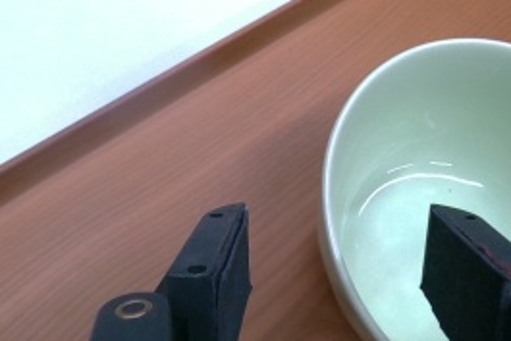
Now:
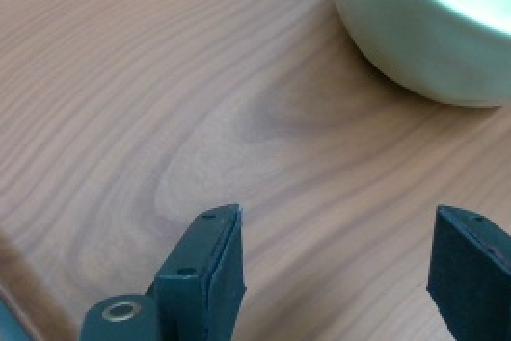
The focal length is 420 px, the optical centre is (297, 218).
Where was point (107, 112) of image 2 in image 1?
out of view
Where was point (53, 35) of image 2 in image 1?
[37, 292]
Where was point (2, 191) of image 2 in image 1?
out of view
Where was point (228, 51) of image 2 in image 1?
hidden
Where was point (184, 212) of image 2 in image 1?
out of view
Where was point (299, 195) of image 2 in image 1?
out of view
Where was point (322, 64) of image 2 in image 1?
[312, 308]
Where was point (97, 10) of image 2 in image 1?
[84, 259]
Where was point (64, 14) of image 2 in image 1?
[49, 265]
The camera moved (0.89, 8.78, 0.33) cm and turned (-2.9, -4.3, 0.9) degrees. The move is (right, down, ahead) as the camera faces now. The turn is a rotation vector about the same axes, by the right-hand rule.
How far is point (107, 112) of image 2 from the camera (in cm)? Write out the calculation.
Same point in image 1: out of view, so can't triangulate
Depth ~ 14.8 cm
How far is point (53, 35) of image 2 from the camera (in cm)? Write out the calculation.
Same point in image 1: (37, 292)
Lens distortion: small
Without the rotation = (37, 292) rotated by (2.9, 4.3, -0.9) degrees = (81, 271)
Shift in y = 271 - 35 = 236 px
Pixels from centre = 271 - 218 = 53 px
Depth = (focal length * move down - pixels from centre * move ahead) / shift = (420 * 8.78 - 53 * 0.33) / 236 = (3687.6 - 17.49) / 236 = 3670.11 / 236 = 15.6 cm
